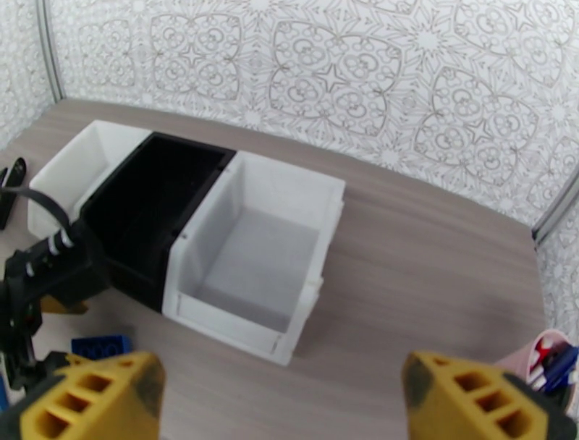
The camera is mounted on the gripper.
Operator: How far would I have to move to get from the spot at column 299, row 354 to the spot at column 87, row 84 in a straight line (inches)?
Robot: about 29 in
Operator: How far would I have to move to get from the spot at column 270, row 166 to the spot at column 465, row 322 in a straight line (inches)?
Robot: about 11 in
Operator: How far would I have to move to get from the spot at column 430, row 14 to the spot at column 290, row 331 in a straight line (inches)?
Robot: about 16 in
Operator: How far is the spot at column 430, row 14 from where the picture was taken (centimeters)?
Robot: about 28 cm
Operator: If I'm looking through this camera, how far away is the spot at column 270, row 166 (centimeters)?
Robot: about 31 cm
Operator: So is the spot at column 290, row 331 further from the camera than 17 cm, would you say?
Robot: yes
